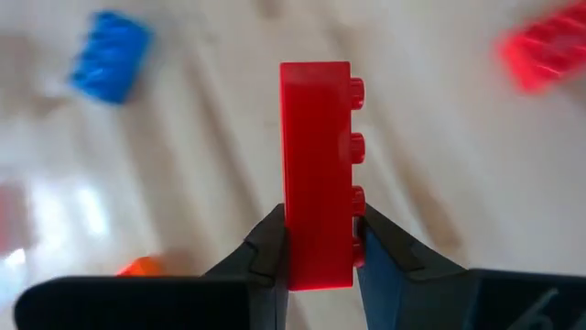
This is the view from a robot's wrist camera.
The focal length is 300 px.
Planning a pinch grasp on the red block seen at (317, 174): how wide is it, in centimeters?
2.0 centimeters, roughly.

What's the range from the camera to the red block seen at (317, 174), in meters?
Depth: 0.085 meters.

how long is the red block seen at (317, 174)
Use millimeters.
It comes to about 65 millimeters.

